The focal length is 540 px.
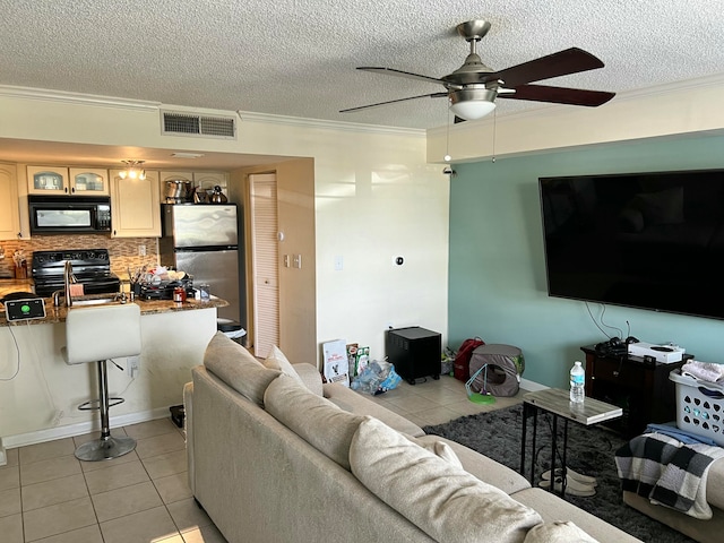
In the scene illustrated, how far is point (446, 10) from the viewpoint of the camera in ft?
7.35

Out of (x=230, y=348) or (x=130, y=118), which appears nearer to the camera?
(x=230, y=348)

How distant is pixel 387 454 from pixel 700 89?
318 cm

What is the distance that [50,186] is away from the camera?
5641 millimetres

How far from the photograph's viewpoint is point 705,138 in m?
3.63

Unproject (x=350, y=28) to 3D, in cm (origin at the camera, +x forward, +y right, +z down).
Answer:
(244, -5, -110)

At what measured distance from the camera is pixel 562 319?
15.2 ft

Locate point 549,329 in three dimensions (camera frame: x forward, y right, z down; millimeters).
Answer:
(4766, 1655, 515)

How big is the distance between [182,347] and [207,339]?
20 centimetres

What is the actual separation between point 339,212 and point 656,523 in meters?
3.39

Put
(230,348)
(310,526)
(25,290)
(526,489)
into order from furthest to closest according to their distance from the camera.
(25,290) → (230,348) → (526,489) → (310,526)

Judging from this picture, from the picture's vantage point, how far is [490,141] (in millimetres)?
4785

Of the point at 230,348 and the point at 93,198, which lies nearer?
the point at 230,348

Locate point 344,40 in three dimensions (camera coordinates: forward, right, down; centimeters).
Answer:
(259, -8, -111)

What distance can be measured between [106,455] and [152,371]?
776 mm

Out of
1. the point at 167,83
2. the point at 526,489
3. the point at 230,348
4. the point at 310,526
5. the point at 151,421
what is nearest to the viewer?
the point at 310,526

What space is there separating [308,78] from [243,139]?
1.32 metres

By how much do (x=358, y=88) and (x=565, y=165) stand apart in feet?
6.52

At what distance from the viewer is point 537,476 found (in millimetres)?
3279

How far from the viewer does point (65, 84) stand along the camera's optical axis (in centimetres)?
343

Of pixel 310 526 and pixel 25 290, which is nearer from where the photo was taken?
pixel 310 526

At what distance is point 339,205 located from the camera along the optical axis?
16.5ft

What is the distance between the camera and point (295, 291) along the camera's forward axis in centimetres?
538
